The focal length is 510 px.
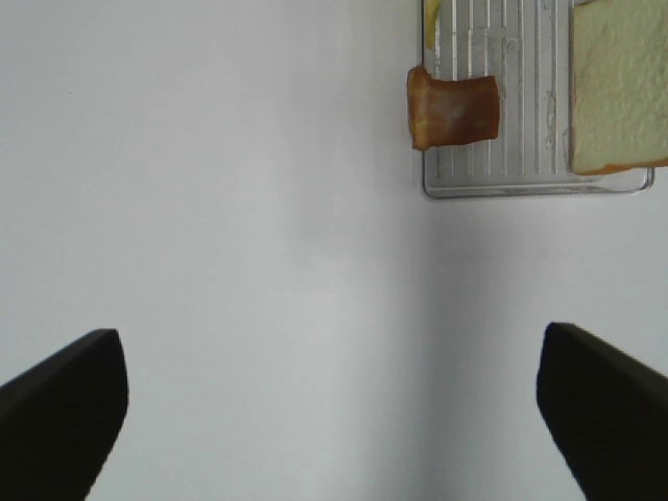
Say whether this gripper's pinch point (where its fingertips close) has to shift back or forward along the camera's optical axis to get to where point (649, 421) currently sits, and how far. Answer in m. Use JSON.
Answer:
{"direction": "back", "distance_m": 0.036}

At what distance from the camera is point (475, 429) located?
0.364 metres

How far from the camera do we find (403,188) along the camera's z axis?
35.7 centimetres

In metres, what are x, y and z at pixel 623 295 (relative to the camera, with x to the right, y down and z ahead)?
(0.197, 0.046, 0.352)

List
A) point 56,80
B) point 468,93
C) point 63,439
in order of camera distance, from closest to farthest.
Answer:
point 63,439
point 468,93
point 56,80

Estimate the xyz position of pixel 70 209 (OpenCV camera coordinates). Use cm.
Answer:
(-18.7, -1.3, 37.1)

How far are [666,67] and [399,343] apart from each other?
0.742ft

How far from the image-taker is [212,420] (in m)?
0.375

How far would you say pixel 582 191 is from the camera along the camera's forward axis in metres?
0.350

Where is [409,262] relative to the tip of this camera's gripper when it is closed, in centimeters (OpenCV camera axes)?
(5.4, -0.7, 23.9)

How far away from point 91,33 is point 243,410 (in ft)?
0.942

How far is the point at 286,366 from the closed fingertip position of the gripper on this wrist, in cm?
26.0

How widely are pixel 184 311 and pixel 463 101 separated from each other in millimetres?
243

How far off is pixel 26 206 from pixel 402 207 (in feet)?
0.881

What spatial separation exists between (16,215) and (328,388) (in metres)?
0.256

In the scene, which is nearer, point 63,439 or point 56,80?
point 63,439

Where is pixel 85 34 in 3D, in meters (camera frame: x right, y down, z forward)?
(-0.173, -0.135, 0.364)

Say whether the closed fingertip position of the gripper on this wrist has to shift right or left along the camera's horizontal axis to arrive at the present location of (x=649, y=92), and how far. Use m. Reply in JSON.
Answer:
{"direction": "right", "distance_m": 0.163}

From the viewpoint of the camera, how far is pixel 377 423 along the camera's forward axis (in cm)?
36.8

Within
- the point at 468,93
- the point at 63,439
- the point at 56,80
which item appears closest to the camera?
the point at 63,439

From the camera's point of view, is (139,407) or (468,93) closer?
(468,93)

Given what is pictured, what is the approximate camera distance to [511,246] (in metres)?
0.355

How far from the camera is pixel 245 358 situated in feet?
1.216

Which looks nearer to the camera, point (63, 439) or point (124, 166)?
point (63, 439)

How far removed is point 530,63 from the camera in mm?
348

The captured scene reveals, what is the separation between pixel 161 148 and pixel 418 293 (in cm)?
20.8

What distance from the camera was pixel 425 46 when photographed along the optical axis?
1.151 ft
